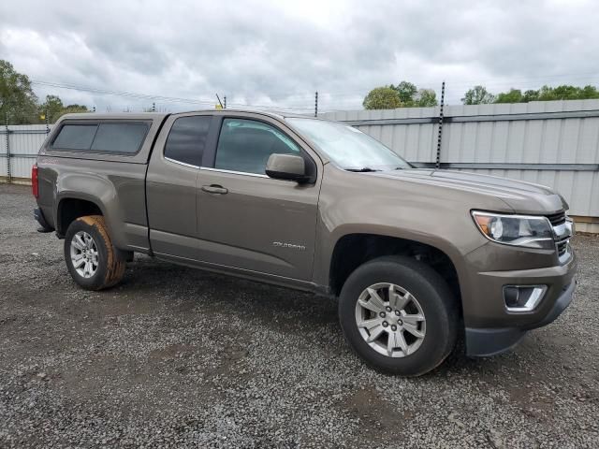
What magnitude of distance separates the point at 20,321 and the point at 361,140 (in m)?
3.40

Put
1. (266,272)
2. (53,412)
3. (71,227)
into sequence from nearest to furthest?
1. (53,412)
2. (266,272)
3. (71,227)

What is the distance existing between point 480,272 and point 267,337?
1.76 meters

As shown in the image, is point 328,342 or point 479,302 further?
point 328,342

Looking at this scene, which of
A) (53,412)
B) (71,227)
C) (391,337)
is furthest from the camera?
(71,227)

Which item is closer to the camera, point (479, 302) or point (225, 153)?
point (479, 302)

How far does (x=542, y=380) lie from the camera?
9.81ft

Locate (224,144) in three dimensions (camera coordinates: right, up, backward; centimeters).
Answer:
(-64, 68, -380)

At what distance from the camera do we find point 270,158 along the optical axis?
3162mm

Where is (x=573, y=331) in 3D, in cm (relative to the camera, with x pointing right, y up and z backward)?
(236, -92, -387)

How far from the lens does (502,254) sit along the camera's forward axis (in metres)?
2.58

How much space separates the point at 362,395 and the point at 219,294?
7.55 ft

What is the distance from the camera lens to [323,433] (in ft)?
7.81

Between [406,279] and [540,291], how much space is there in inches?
30.3

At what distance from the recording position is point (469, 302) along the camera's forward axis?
268 centimetres

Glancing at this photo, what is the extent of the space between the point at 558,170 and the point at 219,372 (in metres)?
7.54

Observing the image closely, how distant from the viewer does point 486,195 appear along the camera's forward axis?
2.68 m

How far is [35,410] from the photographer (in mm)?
2527

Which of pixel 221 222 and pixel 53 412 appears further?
pixel 221 222

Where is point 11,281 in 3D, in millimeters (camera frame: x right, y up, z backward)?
(-3229, -635, -5031)

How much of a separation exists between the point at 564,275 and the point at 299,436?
6.03 feet

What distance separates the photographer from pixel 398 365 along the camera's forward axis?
114 inches

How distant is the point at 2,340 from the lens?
346 cm
